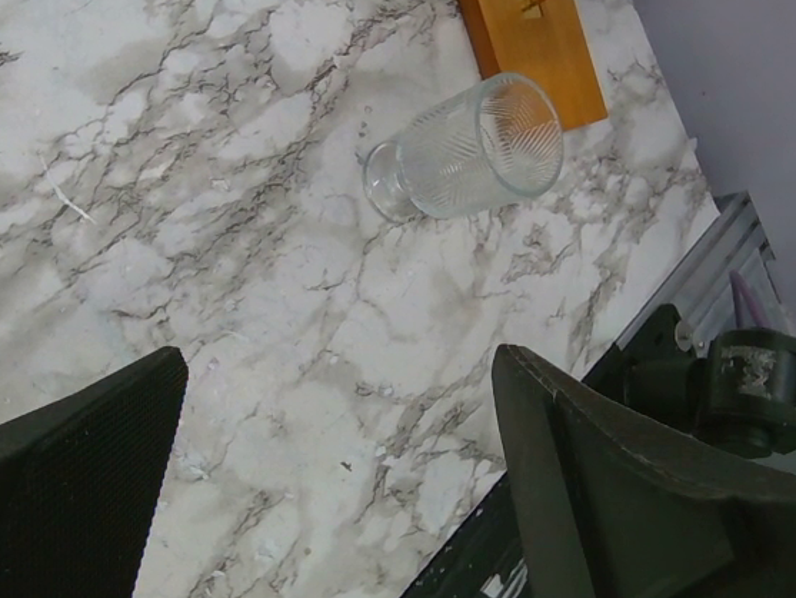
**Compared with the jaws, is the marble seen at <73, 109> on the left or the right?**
left

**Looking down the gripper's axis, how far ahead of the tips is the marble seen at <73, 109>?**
approximately 18.7 centimeters

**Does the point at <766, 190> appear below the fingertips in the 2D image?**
no

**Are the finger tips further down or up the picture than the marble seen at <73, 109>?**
down

